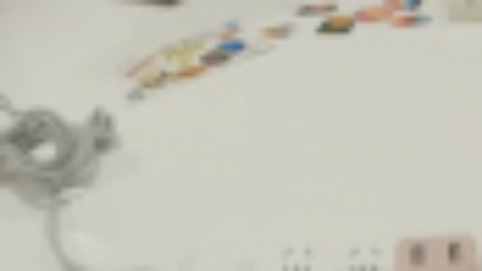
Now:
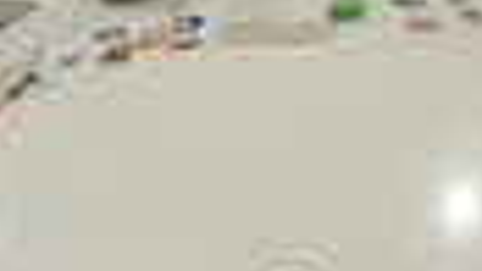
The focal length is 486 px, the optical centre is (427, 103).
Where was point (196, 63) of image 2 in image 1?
[428, 38]
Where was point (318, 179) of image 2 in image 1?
out of view
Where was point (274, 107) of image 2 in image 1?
out of view
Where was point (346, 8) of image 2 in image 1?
out of view
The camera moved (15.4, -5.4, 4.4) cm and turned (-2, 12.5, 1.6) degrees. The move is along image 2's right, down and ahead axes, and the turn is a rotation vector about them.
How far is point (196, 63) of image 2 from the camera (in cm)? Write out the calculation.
In image 1: (428, 38)
Lens distortion: too large to triangulate
Depth ≈ 54.3 cm
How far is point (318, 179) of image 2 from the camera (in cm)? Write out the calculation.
In image 1: out of view, so can't triangulate
Depth ≈ 40.6 cm
